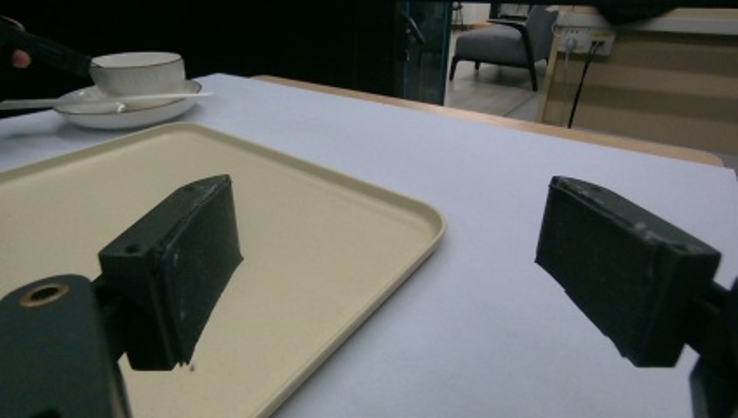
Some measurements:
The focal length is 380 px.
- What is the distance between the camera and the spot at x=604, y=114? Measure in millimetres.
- From the lens, the spot at x=604, y=114 is about 1360 mm away.
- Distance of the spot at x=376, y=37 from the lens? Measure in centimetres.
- The z-distance from the camera to the spot at x=376, y=37 is 148.5 cm.
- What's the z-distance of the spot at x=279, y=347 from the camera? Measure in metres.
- The camera is separated from the spot at x=279, y=347 by 0.196 m.
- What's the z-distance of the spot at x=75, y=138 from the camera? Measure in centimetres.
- Measured from the camera, the spot at x=75, y=138 is 46.0 cm away.
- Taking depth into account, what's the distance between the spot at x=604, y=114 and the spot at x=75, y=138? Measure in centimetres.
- The estimated distance from the spot at x=75, y=138 to the spot at x=604, y=114 is 153.3 cm.
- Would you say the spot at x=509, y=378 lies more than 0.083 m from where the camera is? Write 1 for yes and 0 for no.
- 1
